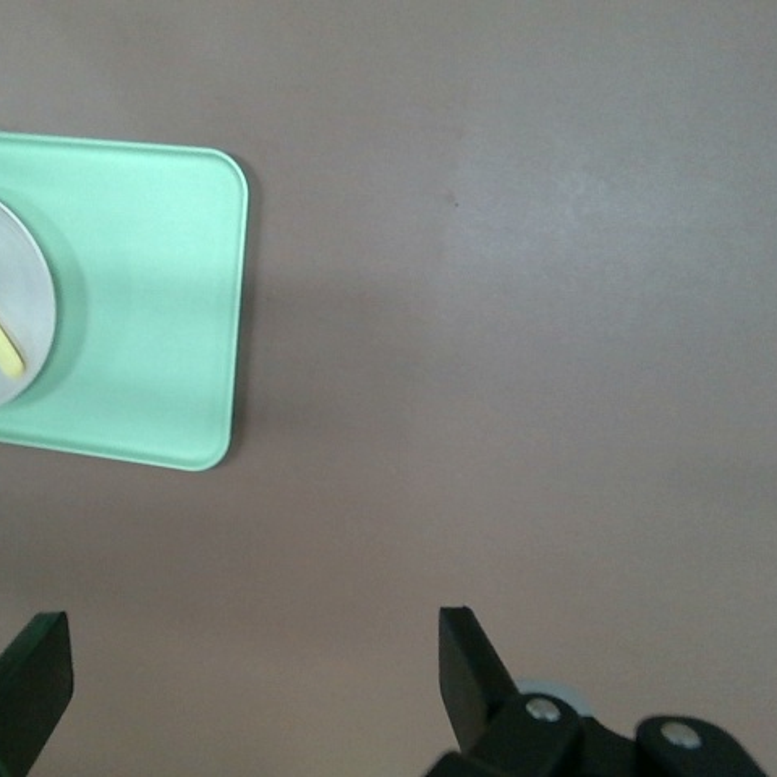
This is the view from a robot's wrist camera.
The lateral offset of the tray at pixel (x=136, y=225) from the gripper fingertips is 12 centimeters to the left.
Only counting the approach direction, the tray is forward of the fingertip plane by 37 centimeters.
